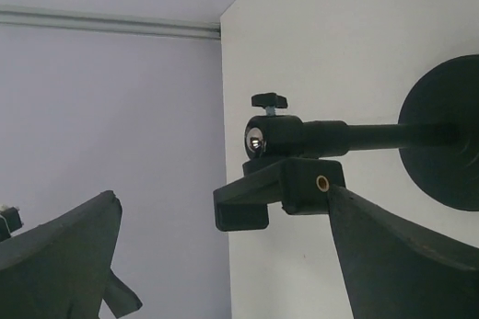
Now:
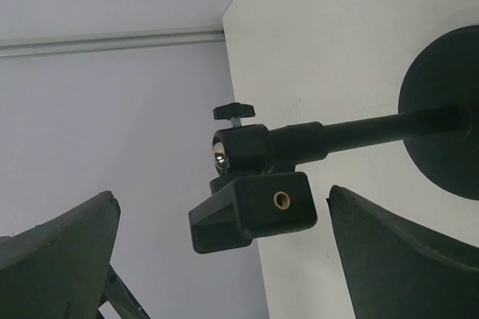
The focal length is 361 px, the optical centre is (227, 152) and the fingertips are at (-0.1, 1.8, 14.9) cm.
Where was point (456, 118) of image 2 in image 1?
[455, 134]
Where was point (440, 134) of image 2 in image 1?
[437, 147]
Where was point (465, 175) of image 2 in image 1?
[455, 186]
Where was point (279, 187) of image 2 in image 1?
[320, 172]
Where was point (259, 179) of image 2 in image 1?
[304, 162]
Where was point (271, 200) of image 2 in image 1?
[314, 182]
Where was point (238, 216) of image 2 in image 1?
[282, 193]
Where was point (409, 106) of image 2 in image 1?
[410, 119]
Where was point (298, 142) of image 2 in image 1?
[326, 137]
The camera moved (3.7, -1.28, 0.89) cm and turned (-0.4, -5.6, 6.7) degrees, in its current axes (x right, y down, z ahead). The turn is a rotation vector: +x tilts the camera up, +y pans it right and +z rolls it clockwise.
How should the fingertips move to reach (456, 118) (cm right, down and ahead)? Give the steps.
Same point in image 1: (455, 134)
Lens distortion: small
Corrected for the turn = (455, 134) rotated by (0.4, 5.6, -6.7) degrees = (504, 100)
Disparity in x = 504 − 456 = 48 px
Pixels from centre = 504 − 227 = 277 px
Depth = (focal length × move right − pixels from centre × move ahead) / disparity = (361 × 3.7 − 277 × 0.89) / 48 = (1335.7 − 246.53) / 48 = 1089.17 / 48 = 22.7 cm
Right of the camera ≈ 14.6 cm
Down from the camera ≈ -2.2 cm
From the fingertips = (right, down, depth) − fingertips = (14.6, -2.2, 22.7) − (-0.1, 1.8, 14.9) = (14.7, -4.0, 7.8) cm
Between the fingers? no
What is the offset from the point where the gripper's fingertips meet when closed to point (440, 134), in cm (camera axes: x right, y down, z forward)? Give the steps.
Same point in image 1: (437, 147)
Lens distortion: small
Corrected for the turn = (437, 147) rotated by (0.4, 5.6, -6.7) degrees = (485, 116)
Disparity in x = 485 − 440 = 45 px
Pixels from centre = 485 − 227 = 258 px
Depth = (focal length × move right − pixels from centre × move ahead) / disparity = (361 × 3.7 − 258 × 0.89) / 45 = (1335.7 − 229.62) / 45 = 1106.08 / 45 = 24.6 cm
Right of the camera ≈ 14.7 cm
Down from the camera ≈ -1.2 cm
From the fingertips = (right, down, depth) − fingertips = (14.7, -1.2, 24.6) − (-0.1, 1.8, 14.9) = (14.8, -3.0, 9.7) cm
Between the fingers? no
